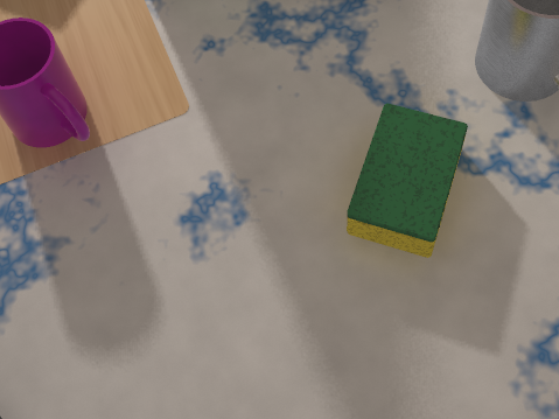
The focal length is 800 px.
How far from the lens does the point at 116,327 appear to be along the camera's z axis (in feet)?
1.955

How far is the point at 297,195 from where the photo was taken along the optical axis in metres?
0.631

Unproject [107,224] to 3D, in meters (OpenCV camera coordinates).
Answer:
(-0.135, 0.012, 0.632)

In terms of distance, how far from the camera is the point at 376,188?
1.930 feet

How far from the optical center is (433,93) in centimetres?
66.2

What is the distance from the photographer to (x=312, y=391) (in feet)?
1.858

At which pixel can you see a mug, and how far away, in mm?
(537, 42), 583 mm

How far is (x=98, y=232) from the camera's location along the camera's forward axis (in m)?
0.630

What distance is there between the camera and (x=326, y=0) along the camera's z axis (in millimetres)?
712

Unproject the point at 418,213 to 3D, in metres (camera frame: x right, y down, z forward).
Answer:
(0.099, 0.002, 0.578)

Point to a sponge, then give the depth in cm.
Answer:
(406, 180), 58.9 cm

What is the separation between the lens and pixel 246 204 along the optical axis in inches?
24.84
